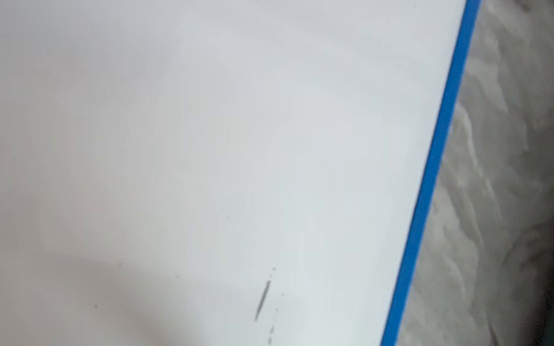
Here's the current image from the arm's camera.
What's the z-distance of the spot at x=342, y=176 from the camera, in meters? About 0.138m.
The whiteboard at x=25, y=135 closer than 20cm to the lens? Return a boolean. true
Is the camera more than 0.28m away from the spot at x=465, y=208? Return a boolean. false
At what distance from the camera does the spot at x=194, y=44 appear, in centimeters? Roughly 11.1cm from the viewpoint.
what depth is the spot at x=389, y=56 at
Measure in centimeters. Approximately 15.3cm.
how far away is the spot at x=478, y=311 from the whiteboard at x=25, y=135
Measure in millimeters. Around 168mm, point to point.
